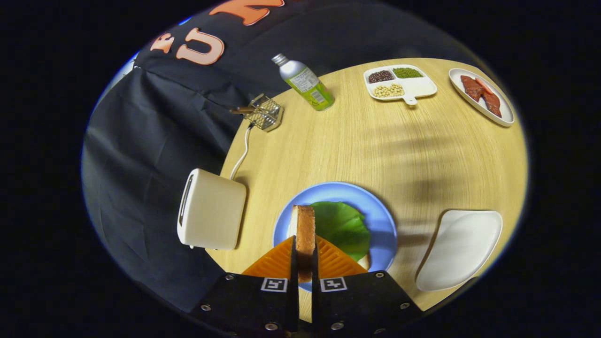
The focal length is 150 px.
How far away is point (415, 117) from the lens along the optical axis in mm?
204

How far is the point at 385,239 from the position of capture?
0.545ft

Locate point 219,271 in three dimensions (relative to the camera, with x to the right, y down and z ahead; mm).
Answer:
(-544, 707, 677)

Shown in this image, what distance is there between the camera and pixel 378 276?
61 mm

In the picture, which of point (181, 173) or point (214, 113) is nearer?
point (181, 173)

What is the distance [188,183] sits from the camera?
0.330m

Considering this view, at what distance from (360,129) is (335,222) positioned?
203 mm

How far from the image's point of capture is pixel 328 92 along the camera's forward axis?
0.325 m

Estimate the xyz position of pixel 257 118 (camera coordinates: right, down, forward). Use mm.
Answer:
(-144, -201, 430)

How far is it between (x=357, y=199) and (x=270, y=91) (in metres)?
0.843

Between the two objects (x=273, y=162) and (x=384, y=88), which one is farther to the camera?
(x=273, y=162)

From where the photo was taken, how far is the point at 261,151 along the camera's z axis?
462 millimetres

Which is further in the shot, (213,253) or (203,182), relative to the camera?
(213,253)

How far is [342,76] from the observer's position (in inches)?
15.04

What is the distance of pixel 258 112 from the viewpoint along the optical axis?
1.333ft

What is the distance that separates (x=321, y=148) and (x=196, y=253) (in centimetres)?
94.6

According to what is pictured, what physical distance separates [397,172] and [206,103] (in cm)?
110.1

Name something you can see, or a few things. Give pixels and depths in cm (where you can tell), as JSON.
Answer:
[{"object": "bottom bread", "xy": [364, 260], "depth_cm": 16.8}, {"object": "leafy greens", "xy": [342, 227], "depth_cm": 19.2}, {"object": "toaster", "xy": [211, 211], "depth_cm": 31.1}, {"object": "table", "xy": [338, 141], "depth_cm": 30.0}, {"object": "small wire basket", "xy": [265, 112]}, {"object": "blue plate", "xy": [375, 206], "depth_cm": 18.9}]
